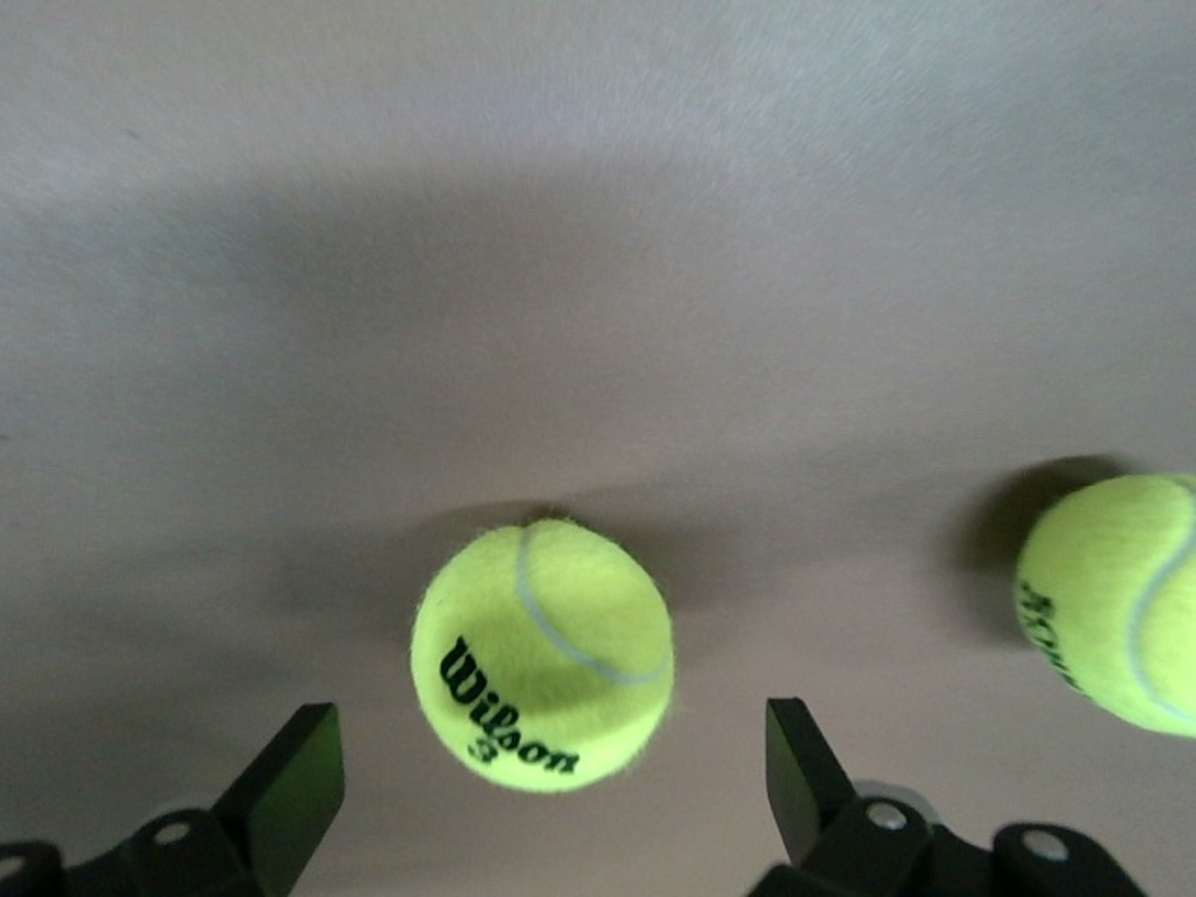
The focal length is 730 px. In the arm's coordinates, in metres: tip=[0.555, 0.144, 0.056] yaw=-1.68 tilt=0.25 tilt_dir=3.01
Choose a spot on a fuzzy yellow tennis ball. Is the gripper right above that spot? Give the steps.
Fuzzy yellow tennis ball: pixel (544, 656)
Spot straight below the gripper: (554, 714)
Gap right in the picture ≈ -0.002 m
Gap up in the picture ≈ 0.014 m
Picture right, in the arm's axes = (cos(yaw), sin(yaw)) = (cos(-1.68), sin(-1.68)) = (-0.109, -0.994)
Picture up, in the arm's axes = (-sin(yaw), cos(yaw)) = (0.994, -0.109)
Move = gap right × picture right + gap up × picture up = -0.002 × (-0.109, -0.994) + 0.014 × (0.994, -0.109) = (0.014, 0.000) m
Goal = tip + move = (0.555, 0.144) + (0.014, 0.000) = (0.569, 0.144) m
Distance to move = √(0.014² + 0.000²) = 0.014 m
Lined up (within 0.02 m)? 0.014 < 0.02, so yes
